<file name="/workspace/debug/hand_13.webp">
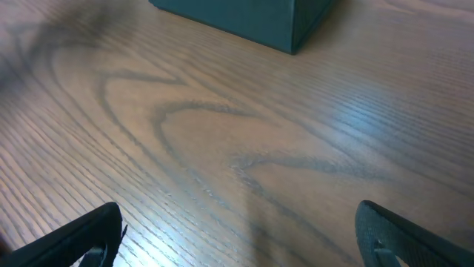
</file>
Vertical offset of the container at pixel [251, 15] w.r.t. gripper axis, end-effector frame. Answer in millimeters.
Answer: 78 millimeters up in the tool frame.
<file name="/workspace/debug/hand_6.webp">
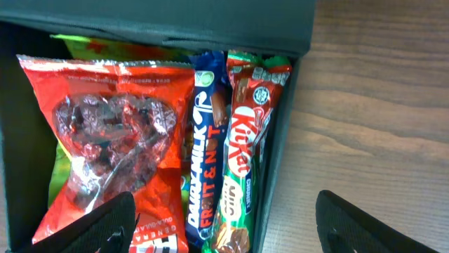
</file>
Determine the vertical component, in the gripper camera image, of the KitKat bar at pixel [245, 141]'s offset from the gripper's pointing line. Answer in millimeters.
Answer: Target offset 9 millimeters up.
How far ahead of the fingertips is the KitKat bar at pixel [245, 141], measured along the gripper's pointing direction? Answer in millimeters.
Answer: 42 millimeters forward.
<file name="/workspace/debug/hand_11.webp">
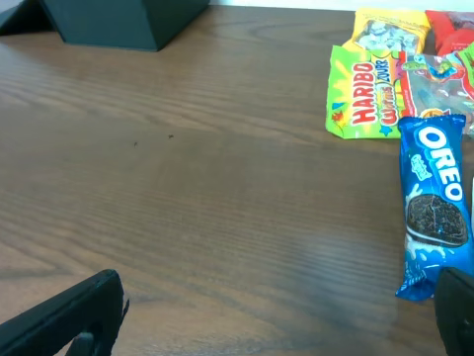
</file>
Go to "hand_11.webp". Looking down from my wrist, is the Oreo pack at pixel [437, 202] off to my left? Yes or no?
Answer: No.
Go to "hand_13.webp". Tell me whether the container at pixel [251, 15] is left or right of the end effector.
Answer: Easy: right.
